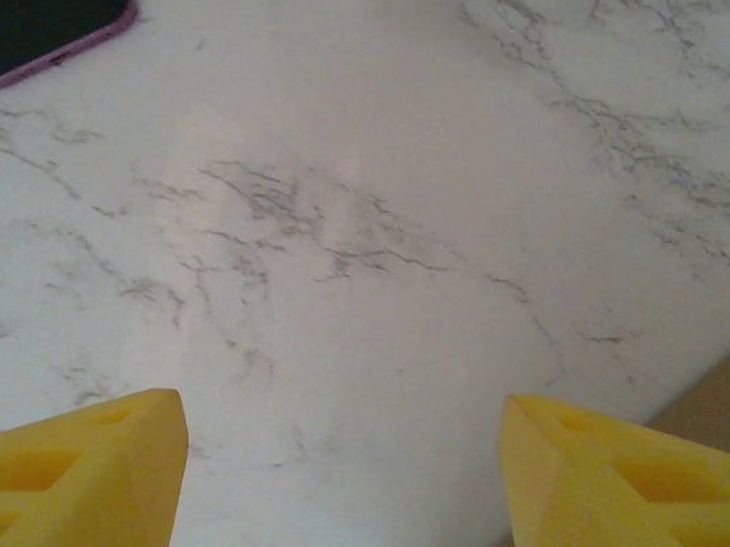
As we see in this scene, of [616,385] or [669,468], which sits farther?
[616,385]

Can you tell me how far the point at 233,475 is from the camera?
196 mm

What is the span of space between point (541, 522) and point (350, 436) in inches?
4.95

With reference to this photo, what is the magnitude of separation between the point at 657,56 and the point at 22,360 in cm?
27.4

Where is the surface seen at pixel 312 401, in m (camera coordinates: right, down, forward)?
(-0.019, 0.047, 0.201)

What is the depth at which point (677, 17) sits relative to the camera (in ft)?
0.73

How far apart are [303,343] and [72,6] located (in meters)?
0.16

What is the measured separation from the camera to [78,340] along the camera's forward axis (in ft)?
0.64

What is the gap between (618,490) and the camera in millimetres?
65

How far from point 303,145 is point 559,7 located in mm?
120

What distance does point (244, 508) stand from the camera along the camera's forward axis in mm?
196

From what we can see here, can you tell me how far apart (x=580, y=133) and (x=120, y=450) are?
8.01 inches

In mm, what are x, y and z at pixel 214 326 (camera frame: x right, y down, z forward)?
(-56, 20, 200)

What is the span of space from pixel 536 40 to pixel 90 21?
17.5cm

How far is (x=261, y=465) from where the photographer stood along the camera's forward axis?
0.647 ft

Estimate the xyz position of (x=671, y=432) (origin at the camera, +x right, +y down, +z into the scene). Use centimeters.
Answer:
(11.2, 5.8, 20.6)

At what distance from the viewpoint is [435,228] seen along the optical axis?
0.686 feet

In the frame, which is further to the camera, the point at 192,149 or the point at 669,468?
the point at 192,149

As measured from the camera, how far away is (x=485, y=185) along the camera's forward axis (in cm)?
21.2

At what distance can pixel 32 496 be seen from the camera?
60mm

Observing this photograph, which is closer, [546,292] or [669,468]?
[669,468]
